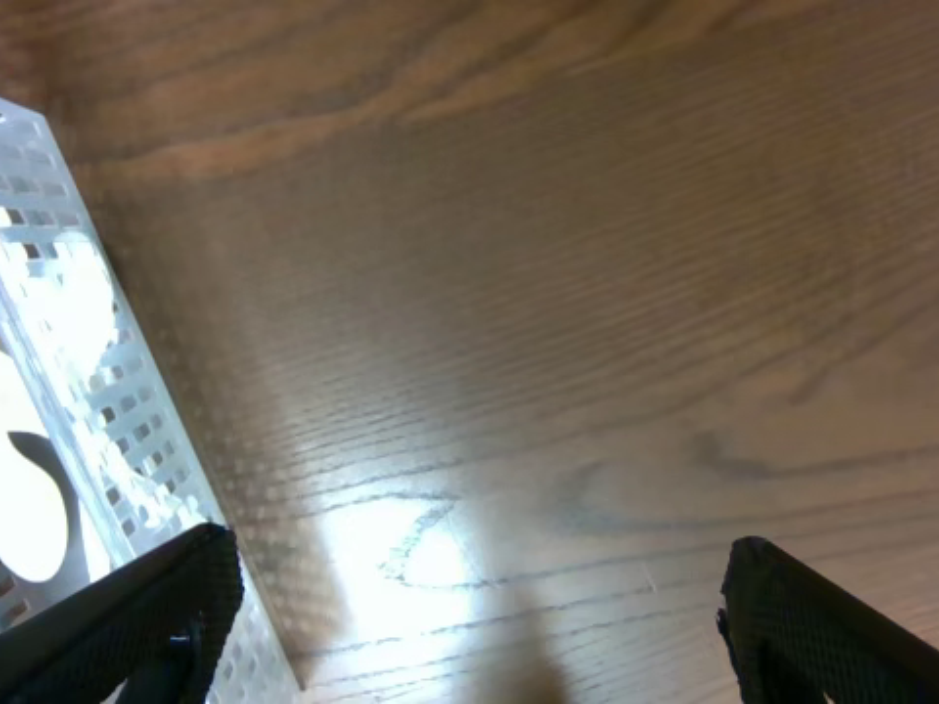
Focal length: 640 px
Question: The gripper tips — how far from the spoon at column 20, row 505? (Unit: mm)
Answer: 303 millimetres

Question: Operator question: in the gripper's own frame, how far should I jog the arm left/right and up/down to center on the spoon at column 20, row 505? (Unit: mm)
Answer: 220 millimetres to the left and 122 millimetres down

